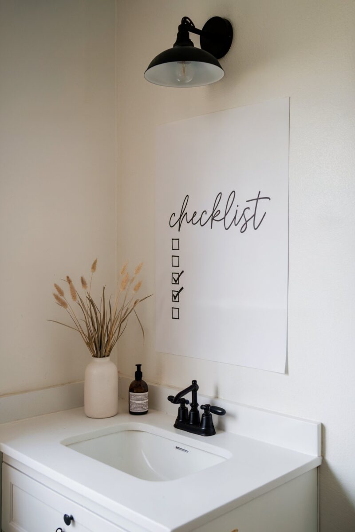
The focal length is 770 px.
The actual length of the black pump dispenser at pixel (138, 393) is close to 17 centimetres.
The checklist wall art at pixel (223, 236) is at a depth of 248 centimetres.
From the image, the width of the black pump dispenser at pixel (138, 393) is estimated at 6 centimetres.
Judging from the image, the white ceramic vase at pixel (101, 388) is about 20 centimetres long.
